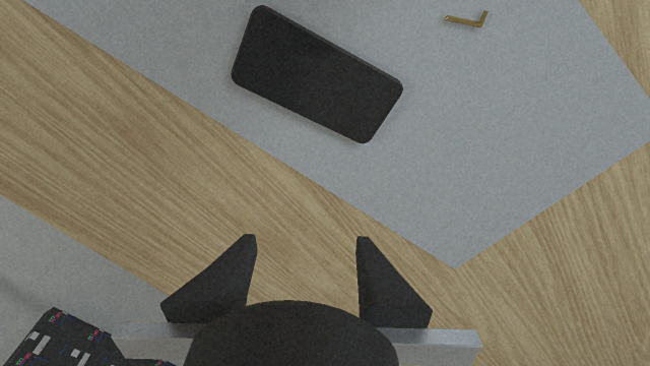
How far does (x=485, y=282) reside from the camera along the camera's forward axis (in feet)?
1.620

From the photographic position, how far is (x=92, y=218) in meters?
0.416

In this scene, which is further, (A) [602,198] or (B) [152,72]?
(A) [602,198]

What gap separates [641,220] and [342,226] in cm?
39.3

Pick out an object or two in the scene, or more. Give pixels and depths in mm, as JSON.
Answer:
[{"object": "phone", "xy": [313, 76], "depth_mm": 302}, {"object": "hex key", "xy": [468, 21], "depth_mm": 279}]

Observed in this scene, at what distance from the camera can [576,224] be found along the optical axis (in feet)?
1.393

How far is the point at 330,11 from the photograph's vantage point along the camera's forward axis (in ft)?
0.911

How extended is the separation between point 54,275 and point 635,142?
1919 millimetres

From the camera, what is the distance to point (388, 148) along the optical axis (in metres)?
0.356

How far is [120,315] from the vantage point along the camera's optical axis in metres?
1.591

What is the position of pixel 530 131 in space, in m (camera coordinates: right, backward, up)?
(0.221, -0.344, 0.055)

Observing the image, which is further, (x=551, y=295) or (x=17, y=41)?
(x=551, y=295)

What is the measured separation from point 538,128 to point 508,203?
0.103 m

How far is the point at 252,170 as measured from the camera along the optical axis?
37.4 cm

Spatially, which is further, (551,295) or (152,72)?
(551,295)

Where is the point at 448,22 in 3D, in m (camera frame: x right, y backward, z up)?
(0.109, -0.283, 0.142)

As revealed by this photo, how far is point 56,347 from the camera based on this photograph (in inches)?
58.06

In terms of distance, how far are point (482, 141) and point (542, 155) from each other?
0.244 ft
